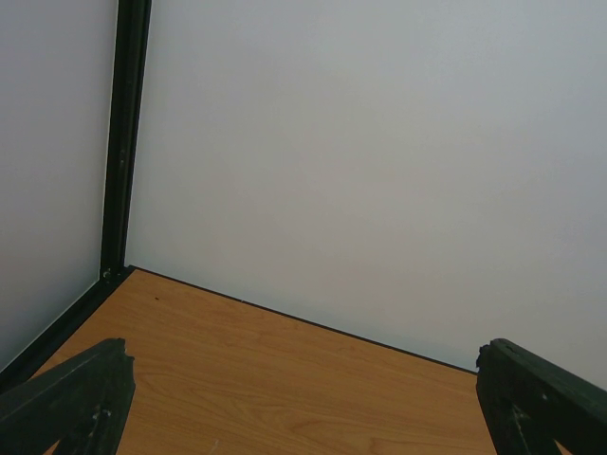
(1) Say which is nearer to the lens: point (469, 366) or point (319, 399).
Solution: point (319, 399)
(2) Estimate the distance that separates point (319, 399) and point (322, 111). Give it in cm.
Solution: roughly 40.5 cm
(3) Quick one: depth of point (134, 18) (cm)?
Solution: roughly 48.4 cm
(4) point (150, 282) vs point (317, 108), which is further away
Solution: point (150, 282)
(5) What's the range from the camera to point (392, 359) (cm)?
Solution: roughly 63.5 cm
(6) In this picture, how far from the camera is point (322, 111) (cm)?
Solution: roughly 52.7 cm
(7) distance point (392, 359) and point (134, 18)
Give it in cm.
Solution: roughly 64.6 cm
